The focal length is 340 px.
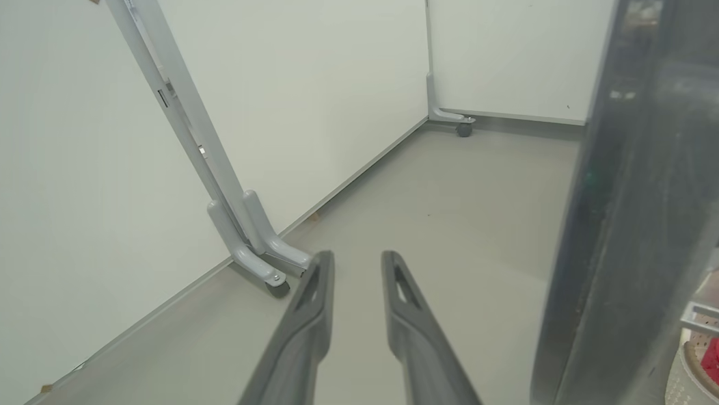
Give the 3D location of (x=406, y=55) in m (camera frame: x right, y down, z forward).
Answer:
(0.154, -0.480, 1.115)

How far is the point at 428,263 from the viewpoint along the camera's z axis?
2.474 ft

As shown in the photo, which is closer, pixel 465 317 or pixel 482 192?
pixel 465 317

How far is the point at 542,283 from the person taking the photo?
2.191ft

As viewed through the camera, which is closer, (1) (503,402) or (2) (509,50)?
(1) (503,402)

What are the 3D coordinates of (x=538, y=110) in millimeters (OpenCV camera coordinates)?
(556, -285, 1051)

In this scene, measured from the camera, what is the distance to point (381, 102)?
1094 millimetres

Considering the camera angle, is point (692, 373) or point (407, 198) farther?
point (407, 198)

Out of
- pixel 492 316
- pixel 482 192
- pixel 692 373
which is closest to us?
pixel 692 373

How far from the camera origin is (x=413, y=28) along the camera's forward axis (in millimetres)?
1099

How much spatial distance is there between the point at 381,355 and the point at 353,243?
0.31 m

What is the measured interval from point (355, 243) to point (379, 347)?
0.29 meters

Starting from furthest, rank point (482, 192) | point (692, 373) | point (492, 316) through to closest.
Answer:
point (482, 192) > point (492, 316) > point (692, 373)

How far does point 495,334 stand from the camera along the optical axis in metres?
0.59

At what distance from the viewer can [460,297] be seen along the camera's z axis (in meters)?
0.67

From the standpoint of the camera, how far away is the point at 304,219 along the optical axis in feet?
3.08

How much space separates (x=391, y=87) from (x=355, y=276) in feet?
2.16

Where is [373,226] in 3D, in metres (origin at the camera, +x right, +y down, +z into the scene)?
(0.039, 0.065, 0.881)

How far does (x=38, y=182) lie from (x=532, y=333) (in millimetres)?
944

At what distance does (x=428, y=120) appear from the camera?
52.47 inches

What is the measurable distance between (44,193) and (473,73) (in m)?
1.18

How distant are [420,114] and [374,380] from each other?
964mm

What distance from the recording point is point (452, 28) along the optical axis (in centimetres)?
109.1
